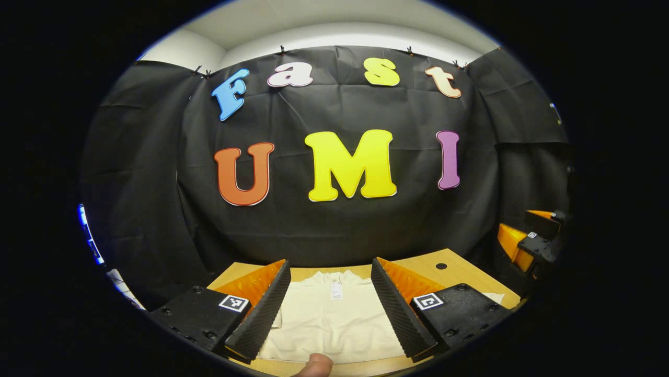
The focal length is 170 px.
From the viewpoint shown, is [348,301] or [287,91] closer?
[348,301]

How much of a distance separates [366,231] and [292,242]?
11.83 inches

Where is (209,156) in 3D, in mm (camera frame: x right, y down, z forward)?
(-572, -194, 603)

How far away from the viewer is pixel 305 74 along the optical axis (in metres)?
0.575

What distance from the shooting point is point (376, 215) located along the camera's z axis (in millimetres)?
614

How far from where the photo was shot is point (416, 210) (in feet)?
2.023

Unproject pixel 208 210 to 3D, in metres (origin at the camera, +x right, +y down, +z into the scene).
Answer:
(-0.570, 0.088, 0.604)

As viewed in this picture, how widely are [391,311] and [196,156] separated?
2.947 ft

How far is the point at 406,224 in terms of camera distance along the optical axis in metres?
0.626

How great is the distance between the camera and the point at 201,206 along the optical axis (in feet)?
1.948

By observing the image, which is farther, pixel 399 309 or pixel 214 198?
pixel 214 198

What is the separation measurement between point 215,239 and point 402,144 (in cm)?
96.3

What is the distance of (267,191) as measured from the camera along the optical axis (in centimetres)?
62.1

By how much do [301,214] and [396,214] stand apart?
371 mm

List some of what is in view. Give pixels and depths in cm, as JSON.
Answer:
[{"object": "cream garment", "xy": [334, 314], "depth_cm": 35.9}, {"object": "wooden table", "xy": [454, 269], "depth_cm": 46.9}]

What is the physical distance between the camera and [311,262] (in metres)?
0.644

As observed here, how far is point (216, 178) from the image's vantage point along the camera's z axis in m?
0.614

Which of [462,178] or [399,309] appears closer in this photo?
[399,309]
